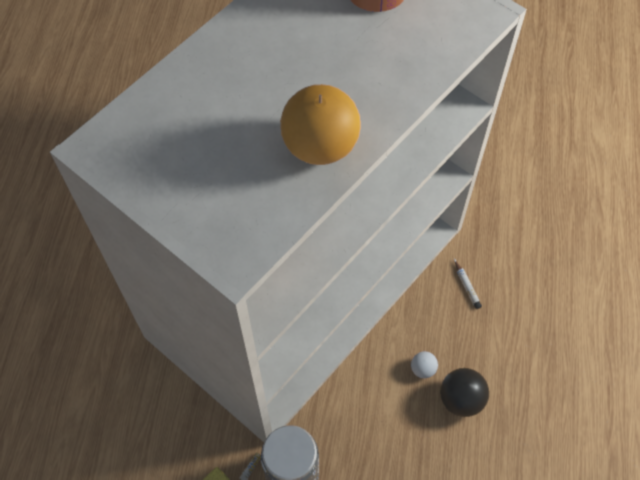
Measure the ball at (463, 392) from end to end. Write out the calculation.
Physical size ≈ 6.9 cm
Opposite edges: (440, 392), (489, 392)
Size in pixels = 489 - 440 = 49 px
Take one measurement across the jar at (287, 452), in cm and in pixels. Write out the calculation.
Physical size ≈ 7.4 cm
Opposite edges: (261, 452), (318, 452)
Size in pixels = 318 - 261 = 57 px
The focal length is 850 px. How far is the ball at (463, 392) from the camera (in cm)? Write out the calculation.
Depth = focal length × physical size / size in pixels = 850 × 6.9 / 49 = 119.7 cm
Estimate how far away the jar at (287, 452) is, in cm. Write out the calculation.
Depth = focal length × physical size / size in pixels = 850 × 7.4 / 57 = 110.4 cm
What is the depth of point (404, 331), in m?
1.319
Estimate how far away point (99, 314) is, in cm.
133.5
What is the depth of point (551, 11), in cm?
162.6
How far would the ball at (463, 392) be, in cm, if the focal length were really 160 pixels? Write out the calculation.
Depth = focal length × physical size / size in pixels = 160 × 6.9 / 49 = 22.5 cm
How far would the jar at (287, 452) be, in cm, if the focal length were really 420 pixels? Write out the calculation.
Depth = focal length × physical size / size in pixels = 420 × 7.4 / 57 = 54.5 cm
